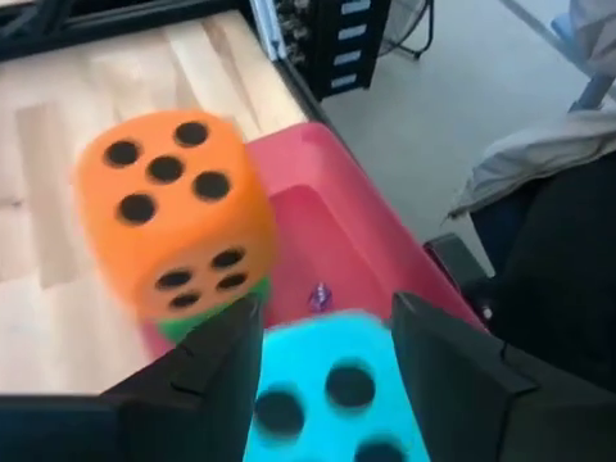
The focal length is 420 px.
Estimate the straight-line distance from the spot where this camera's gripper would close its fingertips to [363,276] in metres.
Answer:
0.233

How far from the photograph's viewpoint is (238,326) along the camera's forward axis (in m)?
0.082

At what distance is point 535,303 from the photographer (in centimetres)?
48.7

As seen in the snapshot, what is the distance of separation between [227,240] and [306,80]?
0.533 meters

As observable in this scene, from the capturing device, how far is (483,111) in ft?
5.335

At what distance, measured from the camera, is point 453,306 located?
27.1 cm

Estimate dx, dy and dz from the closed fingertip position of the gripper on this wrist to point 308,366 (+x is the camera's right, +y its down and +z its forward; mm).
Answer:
(-6, 26, 33)

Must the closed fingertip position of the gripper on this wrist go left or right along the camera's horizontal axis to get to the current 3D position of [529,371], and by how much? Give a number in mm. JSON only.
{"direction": "right", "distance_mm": 29}

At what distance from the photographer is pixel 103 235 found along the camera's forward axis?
0.545 ft

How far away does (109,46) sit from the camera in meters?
0.468

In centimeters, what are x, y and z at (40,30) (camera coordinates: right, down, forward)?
(-29.3, -22.0, 44.1)

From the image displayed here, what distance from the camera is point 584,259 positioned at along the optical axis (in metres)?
0.513

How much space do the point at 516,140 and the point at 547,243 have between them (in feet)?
0.753

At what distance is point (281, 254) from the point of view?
1.140 feet

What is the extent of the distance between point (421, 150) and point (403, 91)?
0.307m

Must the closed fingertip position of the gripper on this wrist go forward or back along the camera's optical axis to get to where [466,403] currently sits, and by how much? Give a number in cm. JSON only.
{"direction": "back", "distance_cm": 3.8}

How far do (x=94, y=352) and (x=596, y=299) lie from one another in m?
0.517

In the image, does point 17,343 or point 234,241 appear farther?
point 17,343

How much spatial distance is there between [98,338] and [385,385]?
242mm

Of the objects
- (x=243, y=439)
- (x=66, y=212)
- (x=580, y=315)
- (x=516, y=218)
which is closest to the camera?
(x=243, y=439)

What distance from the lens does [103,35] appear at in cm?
47.2

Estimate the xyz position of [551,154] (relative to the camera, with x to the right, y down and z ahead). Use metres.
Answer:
(0.378, -0.119, 0.660)

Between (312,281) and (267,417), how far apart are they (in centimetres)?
20.4

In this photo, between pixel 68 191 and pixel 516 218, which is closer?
pixel 68 191

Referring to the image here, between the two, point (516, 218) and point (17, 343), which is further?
point (516, 218)

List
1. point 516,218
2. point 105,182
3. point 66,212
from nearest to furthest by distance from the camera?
point 105,182
point 66,212
point 516,218

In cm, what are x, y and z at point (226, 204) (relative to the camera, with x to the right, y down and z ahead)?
(-3.5, -1.1, 17.5)
